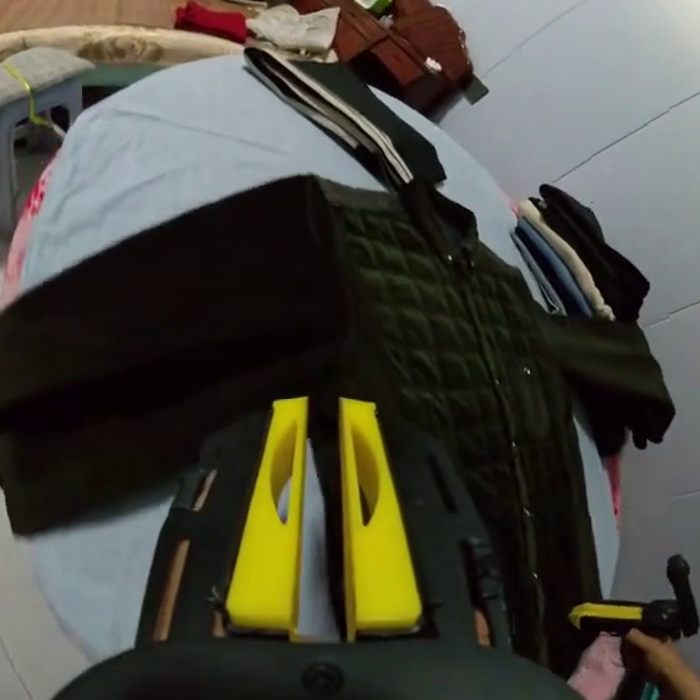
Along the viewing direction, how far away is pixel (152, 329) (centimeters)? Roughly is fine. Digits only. 18
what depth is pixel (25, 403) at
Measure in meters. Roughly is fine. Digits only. 0.13
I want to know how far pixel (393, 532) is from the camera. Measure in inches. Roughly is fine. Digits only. 3
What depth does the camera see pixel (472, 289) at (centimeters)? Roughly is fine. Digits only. 48
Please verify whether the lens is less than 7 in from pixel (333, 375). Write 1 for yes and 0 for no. 0
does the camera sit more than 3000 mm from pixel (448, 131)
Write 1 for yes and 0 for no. 0
